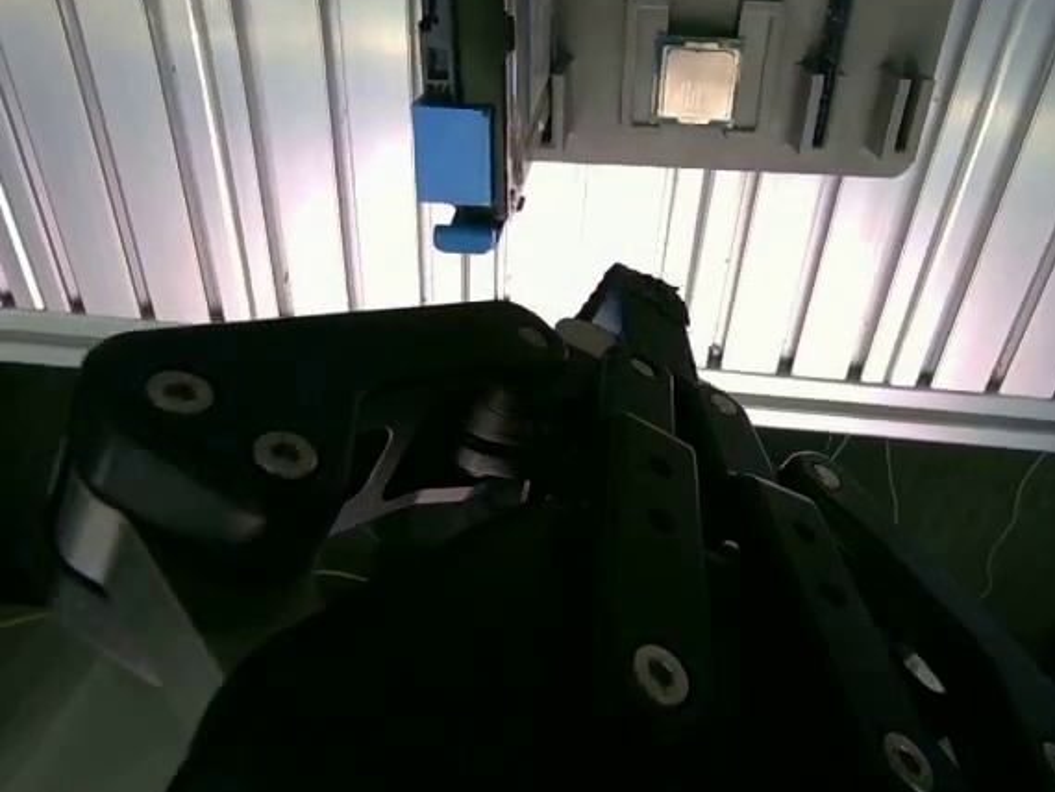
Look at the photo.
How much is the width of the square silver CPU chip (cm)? 3.3 centimetres
